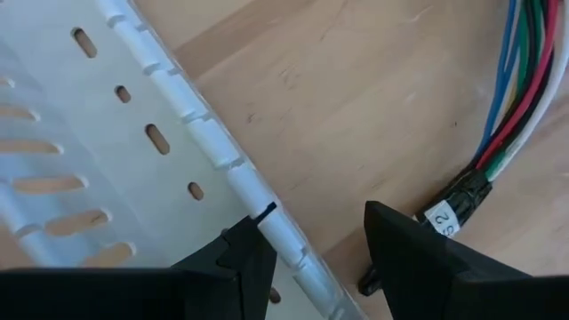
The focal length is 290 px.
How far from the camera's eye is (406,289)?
2.65 inches

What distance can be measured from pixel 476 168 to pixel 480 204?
1.4 centimetres

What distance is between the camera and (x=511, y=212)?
12.0 cm

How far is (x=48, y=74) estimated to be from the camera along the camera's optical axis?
110 mm

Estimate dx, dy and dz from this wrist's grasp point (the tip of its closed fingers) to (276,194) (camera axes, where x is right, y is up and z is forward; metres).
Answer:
(-0.014, 0.007, 0.003)

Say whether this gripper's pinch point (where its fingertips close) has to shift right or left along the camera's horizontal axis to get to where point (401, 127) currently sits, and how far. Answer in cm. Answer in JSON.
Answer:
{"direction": "right", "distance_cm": 3.7}

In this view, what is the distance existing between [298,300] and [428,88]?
10.1 centimetres

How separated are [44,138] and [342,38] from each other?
12.1 cm

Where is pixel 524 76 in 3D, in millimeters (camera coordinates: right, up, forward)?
(97, 35, 116)

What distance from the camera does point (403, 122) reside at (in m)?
0.12

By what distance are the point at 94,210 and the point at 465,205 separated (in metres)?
0.14

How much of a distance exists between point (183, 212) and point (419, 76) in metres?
0.11

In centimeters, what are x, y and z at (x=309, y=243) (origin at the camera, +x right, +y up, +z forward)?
(0.9, -3.1, 11.3)

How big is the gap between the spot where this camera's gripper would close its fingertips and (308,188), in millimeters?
10

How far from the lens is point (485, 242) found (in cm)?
11.9

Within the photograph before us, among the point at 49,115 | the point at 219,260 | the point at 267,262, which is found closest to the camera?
the point at 219,260

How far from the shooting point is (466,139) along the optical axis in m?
0.12

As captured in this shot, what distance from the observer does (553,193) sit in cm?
12.2

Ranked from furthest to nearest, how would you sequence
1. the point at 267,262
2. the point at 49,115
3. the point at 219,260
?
the point at 49,115, the point at 267,262, the point at 219,260

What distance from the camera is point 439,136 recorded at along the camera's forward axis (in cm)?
11.9

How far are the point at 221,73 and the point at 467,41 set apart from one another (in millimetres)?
104

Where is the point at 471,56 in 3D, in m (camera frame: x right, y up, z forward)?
(0.079, 0.046, 0.122)

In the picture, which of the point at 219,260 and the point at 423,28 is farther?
the point at 423,28

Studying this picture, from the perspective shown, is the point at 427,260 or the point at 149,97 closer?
the point at 427,260

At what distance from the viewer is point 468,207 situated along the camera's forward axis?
111 mm
